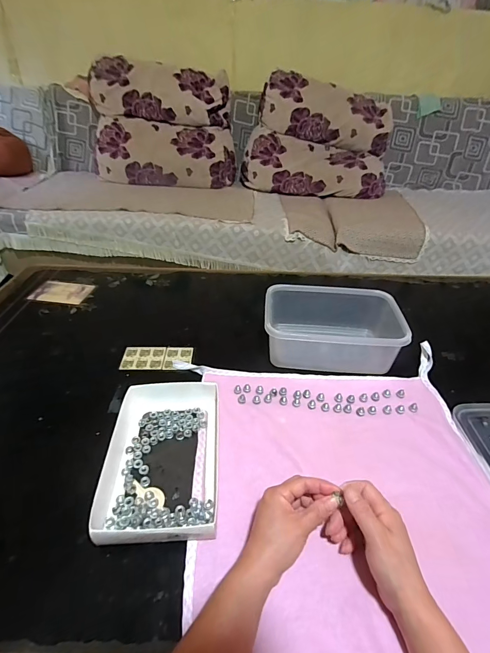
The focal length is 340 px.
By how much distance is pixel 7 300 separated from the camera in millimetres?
724

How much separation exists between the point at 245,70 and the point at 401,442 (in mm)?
1981

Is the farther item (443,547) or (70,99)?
(70,99)

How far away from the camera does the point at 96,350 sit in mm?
620

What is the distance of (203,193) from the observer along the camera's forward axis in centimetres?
145.2

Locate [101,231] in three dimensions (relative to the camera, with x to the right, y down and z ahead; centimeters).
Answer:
(-53.8, -35.5, 126.0)

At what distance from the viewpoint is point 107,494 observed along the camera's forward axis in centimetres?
39.9

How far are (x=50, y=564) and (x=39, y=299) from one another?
541mm

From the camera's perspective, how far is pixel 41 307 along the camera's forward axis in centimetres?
71.4

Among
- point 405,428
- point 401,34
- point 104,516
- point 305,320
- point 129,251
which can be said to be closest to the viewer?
point 104,516

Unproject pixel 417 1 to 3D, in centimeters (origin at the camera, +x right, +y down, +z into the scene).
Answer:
(84.3, -159.3, 164.8)

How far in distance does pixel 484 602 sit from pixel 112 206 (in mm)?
1456

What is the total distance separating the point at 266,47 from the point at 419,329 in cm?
175.0

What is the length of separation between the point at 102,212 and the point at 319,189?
0.963 metres

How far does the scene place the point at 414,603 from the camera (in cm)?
29.6

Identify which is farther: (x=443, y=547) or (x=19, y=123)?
(x=19, y=123)

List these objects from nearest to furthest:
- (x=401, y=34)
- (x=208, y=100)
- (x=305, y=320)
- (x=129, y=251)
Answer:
(x=305, y=320) < (x=129, y=251) < (x=208, y=100) < (x=401, y=34)

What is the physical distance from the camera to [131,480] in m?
0.427

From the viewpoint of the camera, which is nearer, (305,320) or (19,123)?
(305,320)

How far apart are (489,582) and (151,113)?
1.791m

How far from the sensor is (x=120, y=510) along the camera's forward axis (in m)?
0.396

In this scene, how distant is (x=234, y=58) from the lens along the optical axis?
171.0 centimetres

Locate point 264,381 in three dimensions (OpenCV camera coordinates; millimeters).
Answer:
(33, 92, 565)
